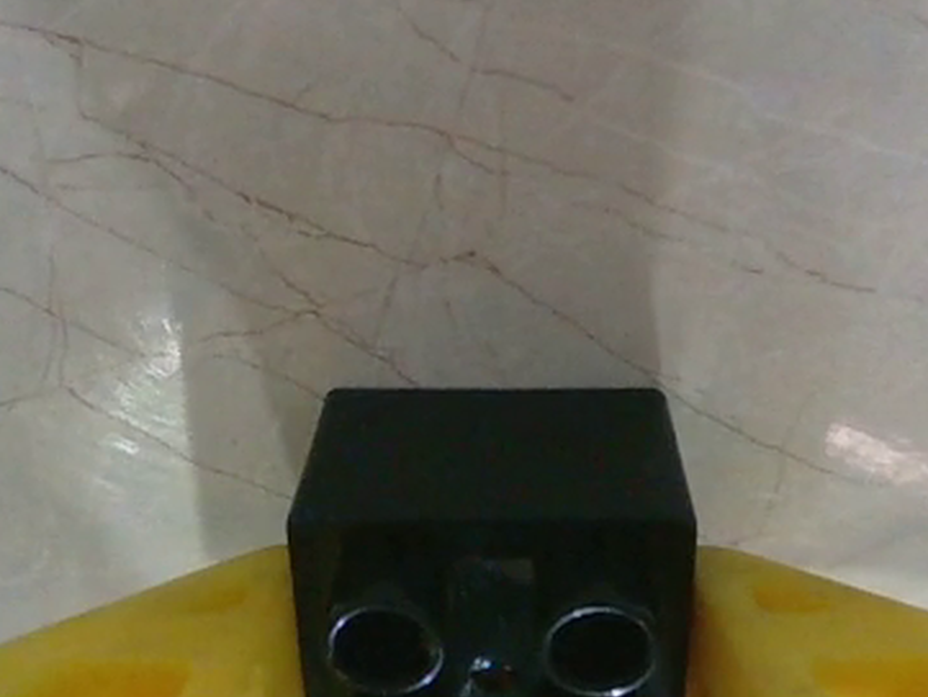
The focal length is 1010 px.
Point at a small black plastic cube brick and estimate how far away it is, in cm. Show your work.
Location: (494, 487)
Edges: (296, 610), (692, 610)
Span in the image = 692 - 296 = 396 px
Real span ≈ 3.1 cm
Distance from the camera = focal length · real span / span in the image = 1010 · 3.1 / 396 = 7.9 cm
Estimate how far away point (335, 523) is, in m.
0.078
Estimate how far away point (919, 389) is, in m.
0.092
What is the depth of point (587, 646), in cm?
7.8
